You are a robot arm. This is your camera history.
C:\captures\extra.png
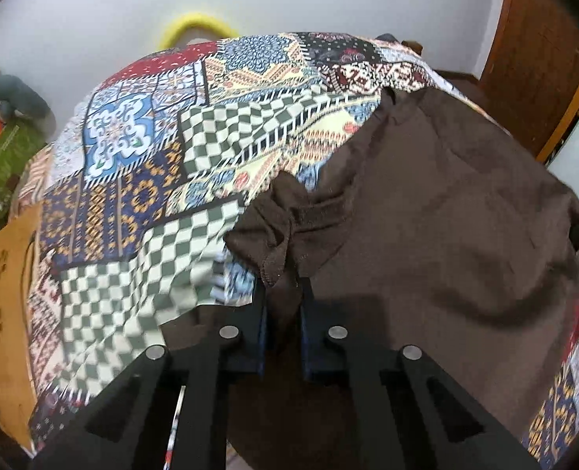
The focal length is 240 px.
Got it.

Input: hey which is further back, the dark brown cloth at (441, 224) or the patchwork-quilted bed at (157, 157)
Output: the patchwork-quilted bed
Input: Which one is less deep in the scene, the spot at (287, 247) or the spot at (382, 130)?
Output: the spot at (287, 247)
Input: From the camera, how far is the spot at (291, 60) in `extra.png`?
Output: roughly 32.3 centimetres
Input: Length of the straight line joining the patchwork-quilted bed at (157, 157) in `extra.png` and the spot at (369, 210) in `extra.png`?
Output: roughly 24.7 centimetres
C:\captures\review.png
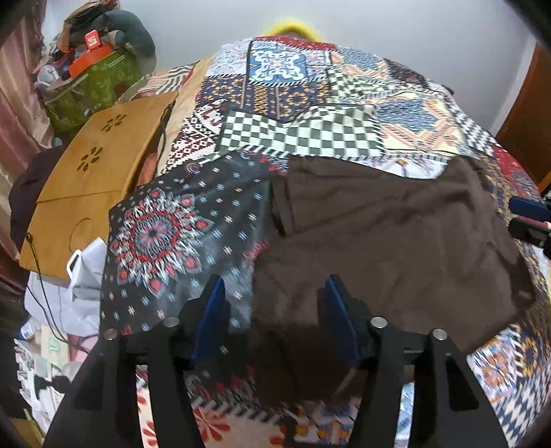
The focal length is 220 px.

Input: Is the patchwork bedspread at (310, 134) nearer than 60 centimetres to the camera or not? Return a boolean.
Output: true
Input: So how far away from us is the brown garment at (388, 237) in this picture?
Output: roughly 14.0 centimetres
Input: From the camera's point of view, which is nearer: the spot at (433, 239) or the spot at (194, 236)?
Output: the spot at (433, 239)
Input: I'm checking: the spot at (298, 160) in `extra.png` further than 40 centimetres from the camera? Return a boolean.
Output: false
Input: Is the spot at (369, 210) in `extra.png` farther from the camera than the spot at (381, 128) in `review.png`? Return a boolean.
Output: false
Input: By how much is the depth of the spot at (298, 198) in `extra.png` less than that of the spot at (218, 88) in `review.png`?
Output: 23.0 centimetres
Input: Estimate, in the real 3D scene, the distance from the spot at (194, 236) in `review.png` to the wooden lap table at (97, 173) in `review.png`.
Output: roughly 32.5 centimetres
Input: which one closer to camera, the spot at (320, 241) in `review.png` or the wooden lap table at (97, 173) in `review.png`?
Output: the spot at (320, 241) in `review.png`
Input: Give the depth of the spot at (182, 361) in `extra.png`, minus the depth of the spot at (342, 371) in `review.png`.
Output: -3.7 centimetres
